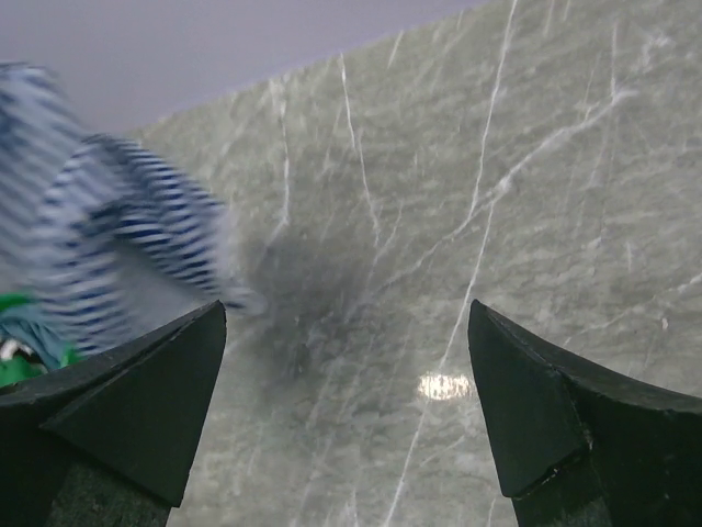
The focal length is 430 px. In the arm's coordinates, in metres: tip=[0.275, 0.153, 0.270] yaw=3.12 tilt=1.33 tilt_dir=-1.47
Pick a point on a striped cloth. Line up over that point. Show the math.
Striped cloth: pixel (86, 194)
Where the gripper would land: (488, 400)
Gap right in the image ≈ -0.156 m
Gap up in the image ≈ 0.086 m
Image right, in the arm's axes = (cos(yaw), sin(yaw)) = (cos(3.12), sin(3.12)) = (-1.000, 0.022)
Image up, in the arm's axes = (-sin(yaw), cos(yaw)) = (-0.022, -1.000)
Move = gap right × image right + gap up × image up = -0.156 × (-1.000, 0.022) + 0.086 × (-0.022, -1.000) = (0.154, -0.089) m
Target = tip + move = (0.275, 0.153) + (0.154, -0.089) = (0.429, 0.064) m
Distance to move = √(0.154² + (-0.089)²) = 0.178 m
Lined up to begin with (within 0.02 m)? 0.178 ≥ 0.02, so no
